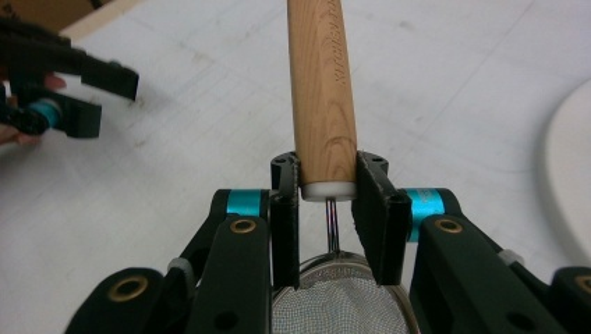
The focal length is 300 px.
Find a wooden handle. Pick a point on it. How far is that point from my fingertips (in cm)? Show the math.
Where the fingertips would meet: pixel (319, 184), depth ≈ 11.2 cm
Wooden handle: pixel (321, 78), depth ≈ 9.3 cm
Forward = object depth − fingertip depth = 9.3 − 11.2 = -1.9 cm
Right of the fingertips ≈ -0.1 cm
Down from the fingertips ≈ -3.4 cm
Distance = √(forward² + right² + down²) = √((-1.9)² + (-0.1)² + (-3.4)²) = 3.9 cm
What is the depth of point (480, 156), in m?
0.184
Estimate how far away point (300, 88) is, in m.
0.096
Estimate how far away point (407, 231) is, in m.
0.070
